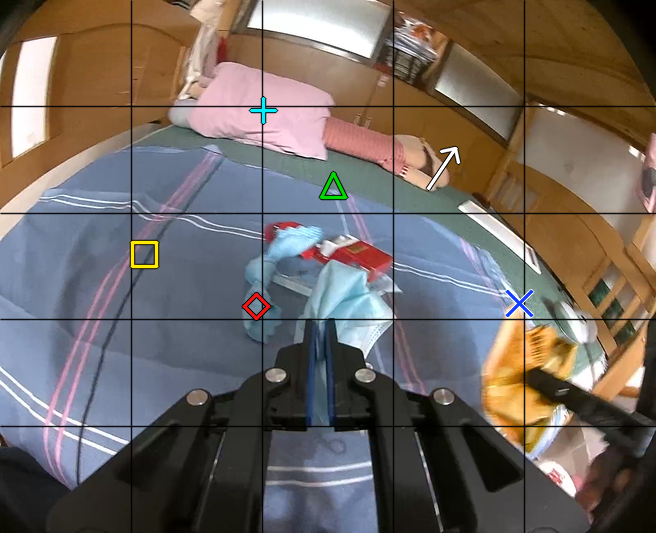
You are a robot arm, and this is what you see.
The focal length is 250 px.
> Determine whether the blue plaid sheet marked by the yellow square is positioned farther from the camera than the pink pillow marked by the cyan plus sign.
no
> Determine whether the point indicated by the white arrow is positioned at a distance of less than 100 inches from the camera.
yes
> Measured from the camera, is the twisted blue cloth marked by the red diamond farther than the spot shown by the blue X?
no
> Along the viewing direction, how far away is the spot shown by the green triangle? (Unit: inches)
approximately 25.5 inches
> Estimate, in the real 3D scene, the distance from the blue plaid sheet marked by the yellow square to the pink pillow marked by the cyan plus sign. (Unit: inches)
approximately 27.2 inches
